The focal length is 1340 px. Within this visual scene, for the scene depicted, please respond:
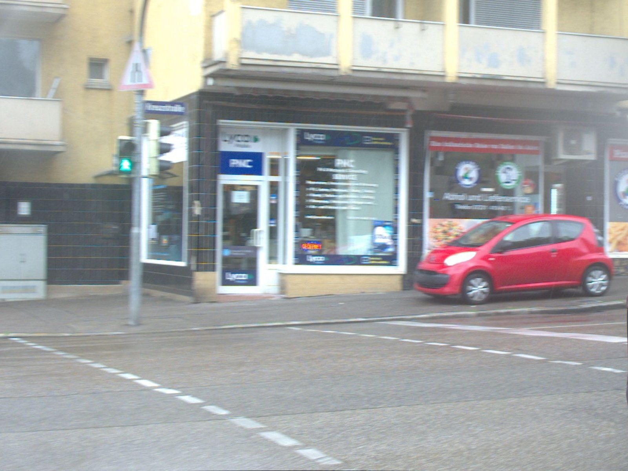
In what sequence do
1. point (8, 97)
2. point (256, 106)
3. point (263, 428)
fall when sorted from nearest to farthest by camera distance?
point (263, 428), point (256, 106), point (8, 97)

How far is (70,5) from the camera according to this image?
28078 mm

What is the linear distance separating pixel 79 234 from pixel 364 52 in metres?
8.87

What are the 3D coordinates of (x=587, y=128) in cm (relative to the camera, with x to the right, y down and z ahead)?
(538, -210, 2652)

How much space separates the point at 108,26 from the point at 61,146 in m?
3.20

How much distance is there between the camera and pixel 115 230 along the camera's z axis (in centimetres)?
2961

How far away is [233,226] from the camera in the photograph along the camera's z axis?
24982 millimetres

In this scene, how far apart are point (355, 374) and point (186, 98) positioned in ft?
46.0

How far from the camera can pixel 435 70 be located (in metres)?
24.1

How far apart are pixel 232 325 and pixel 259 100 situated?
573 cm

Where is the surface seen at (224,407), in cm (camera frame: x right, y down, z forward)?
(-70, 133, 1047)

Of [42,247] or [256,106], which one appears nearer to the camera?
[256,106]

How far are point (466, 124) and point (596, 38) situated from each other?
2908mm

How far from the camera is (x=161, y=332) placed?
1984 cm

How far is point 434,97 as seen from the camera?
82.1 feet

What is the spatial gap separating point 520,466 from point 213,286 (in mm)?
16547

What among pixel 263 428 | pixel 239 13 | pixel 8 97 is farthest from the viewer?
pixel 8 97

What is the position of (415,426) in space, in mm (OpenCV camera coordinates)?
(705, 1326, 9406)

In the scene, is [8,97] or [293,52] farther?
[8,97]

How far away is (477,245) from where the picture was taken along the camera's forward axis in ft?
75.8

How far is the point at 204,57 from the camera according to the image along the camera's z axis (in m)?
24.5

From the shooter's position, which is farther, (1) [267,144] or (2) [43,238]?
(2) [43,238]

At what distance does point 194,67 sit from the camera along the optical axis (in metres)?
25.2
